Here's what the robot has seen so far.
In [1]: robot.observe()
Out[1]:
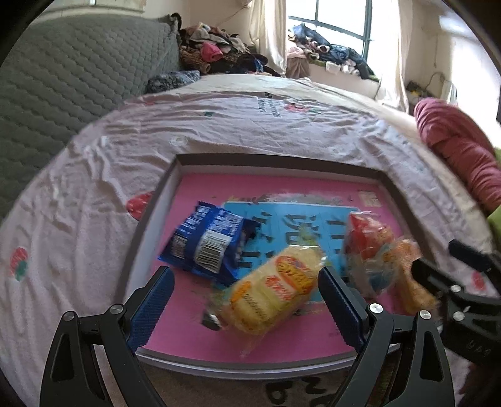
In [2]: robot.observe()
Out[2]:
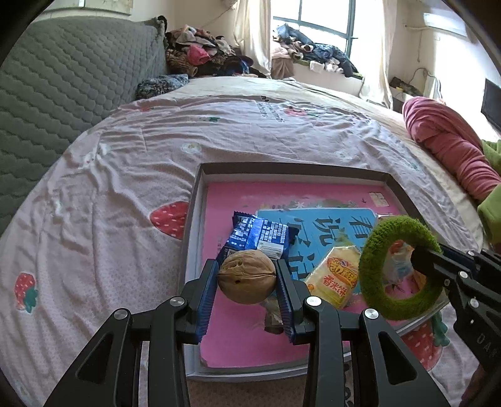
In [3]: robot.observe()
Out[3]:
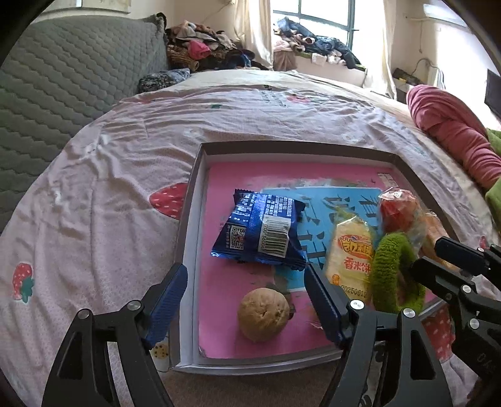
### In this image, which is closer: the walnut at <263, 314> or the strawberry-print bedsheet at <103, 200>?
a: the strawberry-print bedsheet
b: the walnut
b

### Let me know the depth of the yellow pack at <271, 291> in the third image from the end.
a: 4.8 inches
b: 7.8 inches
a

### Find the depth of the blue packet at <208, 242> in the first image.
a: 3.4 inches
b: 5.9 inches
b

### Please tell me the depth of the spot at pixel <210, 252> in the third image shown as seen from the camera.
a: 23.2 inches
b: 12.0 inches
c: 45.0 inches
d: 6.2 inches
d

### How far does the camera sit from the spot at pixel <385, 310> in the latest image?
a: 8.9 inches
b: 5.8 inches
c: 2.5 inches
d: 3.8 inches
d

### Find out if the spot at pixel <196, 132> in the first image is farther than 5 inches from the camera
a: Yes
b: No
a

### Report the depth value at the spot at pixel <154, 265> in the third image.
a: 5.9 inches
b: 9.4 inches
a

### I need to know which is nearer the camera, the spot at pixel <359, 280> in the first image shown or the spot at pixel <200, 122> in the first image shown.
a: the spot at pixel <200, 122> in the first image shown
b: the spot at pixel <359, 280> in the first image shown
b

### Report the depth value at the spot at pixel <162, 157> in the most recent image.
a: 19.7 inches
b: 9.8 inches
b

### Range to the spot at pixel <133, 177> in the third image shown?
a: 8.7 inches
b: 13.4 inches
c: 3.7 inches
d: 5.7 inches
a

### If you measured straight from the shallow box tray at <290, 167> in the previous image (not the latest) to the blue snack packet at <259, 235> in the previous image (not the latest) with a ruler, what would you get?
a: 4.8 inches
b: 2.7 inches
a

